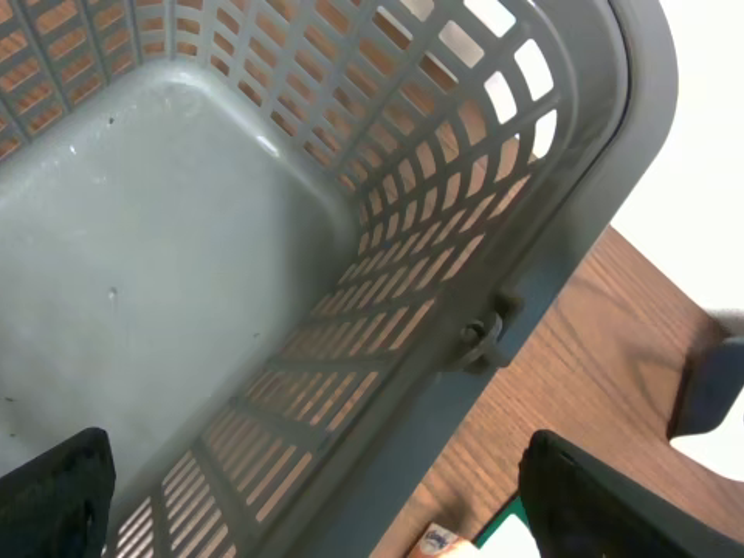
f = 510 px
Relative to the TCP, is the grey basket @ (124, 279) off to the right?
No.
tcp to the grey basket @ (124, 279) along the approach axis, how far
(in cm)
25.7 cm.
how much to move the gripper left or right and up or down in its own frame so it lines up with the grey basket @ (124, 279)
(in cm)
Left: 13.7 cm / down: 8.8 cm.
